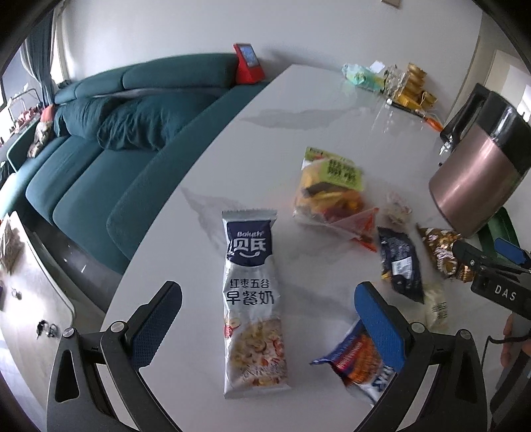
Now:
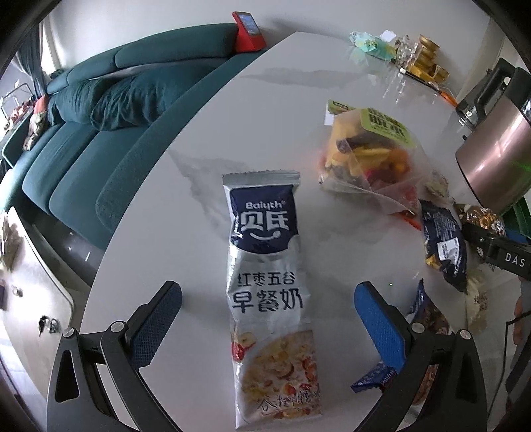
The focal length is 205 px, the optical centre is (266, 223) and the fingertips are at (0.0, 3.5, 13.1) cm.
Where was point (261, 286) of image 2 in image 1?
[246, 288]
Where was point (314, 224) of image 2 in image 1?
[287, 247]
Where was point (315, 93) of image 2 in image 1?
[300, 136]
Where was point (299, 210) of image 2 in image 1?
[275, 237]
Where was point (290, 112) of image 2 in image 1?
[276, 157]
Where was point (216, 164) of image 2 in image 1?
[218, 201]
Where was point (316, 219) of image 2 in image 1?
[289, 244]
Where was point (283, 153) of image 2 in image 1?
[268, 193]
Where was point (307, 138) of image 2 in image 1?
[288, 180]
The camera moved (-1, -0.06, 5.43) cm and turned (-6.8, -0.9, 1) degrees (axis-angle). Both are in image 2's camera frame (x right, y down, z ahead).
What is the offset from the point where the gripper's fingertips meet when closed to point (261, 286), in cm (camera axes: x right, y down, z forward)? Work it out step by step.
Match in image 1: (246, 288)
Lens distortion: small
With the camera's turn undone = (246, 288) rotated by (6.8, 0.9, -1) degrees = (251, 262)
Disparity in y = 262 - 286 = -24 px
Pixels from centre = 262 - 223 = 39 px
Depth = (focal length * move down - pixels from centre * move ahead) / disparity = (205 * (-0.06) - 39 * 5.43) / (-24) = (-12.3 - 211.77) / (-24) = -224.07 / (-24) = 9.3 cm
Right of the camera = (x - centre x) * depth / focal length = (261 - 266) * 9.3 / 205 = -0.2 cm
Down from the camera = (y - centre y) * depth / focal length = (286 - 223) * 9.3 / 205 = 2.9 cm
From the fingertips = (right, down, depth) - fingertips = (-0.2, 2.9, 9.3) - (0.0, 3.5, 13.1) = (-0.2, -0.6, -3.8) cm
Between the fingers? maybe
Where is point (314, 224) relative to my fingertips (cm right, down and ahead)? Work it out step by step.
Match in image 1: (287, 247)
Lens distortion: small
With the camera's turn undone = (287, 247) rotated by (6.8, 0.9, -1) degrees = (290, 222)
Disparity in x = 290 - 314 = -24 px
Pixels from centre = 290 - 266 = 24 px
Depth = (focal length * move right - pixels from centre * move ahead) / disparity = (205 * (-1) - 24 * 5.43) / (-24) = (-205 - 130.32) / (-24) = -335.32 / (-24) = 14.0 cm
Right of the camera = (x - centre x) * depth / focal length = (314 - 266) * 14.0 / 205 = 3.3 cm
Down from the camera = (y - centre y) * depth / focal length = (224 - 223) * 14.0 / 205 = 0.1 cm
From the fingertips = (right, down, depth) - fingertips = (3.3, 0.1, 14.0) - (0.0, 3.5, 13.1) = (3.3, -3.4, 0.9) cm
Between the fingers? no
